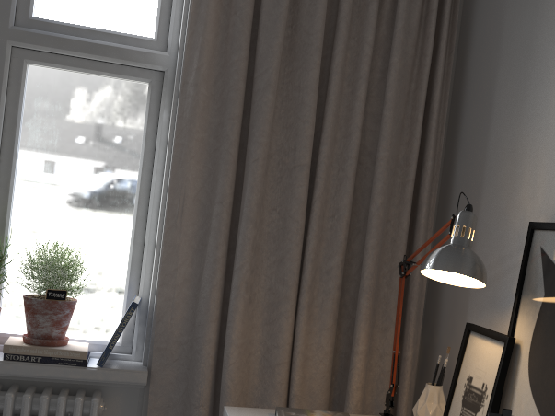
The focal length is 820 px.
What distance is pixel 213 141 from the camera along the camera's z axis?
2516 millimetres

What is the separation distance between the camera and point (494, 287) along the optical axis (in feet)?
7.26

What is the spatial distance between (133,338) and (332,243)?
2.32 ft

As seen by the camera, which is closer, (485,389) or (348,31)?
(485,389)

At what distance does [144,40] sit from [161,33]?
0.20 ft

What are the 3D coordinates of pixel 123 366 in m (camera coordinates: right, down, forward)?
(-0.47, 0.49, 2.52)

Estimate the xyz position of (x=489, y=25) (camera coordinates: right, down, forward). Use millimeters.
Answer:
(652, -563, 2504)

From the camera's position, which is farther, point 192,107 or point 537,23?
point 192,107

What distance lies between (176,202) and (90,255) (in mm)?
374

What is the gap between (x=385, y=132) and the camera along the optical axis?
99.9 inches

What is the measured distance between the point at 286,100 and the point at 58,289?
888 mm

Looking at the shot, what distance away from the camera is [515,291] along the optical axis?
1.95 metres

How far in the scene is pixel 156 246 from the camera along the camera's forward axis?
2.58 metres

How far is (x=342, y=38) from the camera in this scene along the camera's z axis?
255 centimetres

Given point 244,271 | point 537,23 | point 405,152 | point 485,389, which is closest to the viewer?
point 485,389

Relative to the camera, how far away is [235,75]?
2486mm

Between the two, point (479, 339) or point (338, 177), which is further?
point (338, 177)

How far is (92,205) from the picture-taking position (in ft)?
8.75

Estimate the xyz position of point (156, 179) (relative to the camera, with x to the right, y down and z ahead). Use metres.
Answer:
(-0.38, -0.09, 2.65)

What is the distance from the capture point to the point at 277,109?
8.36 ft

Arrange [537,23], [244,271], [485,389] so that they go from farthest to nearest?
[244,271], [537,23], [485,389]

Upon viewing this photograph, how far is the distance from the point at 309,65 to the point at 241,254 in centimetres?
61

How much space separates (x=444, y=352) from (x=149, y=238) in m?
1.00
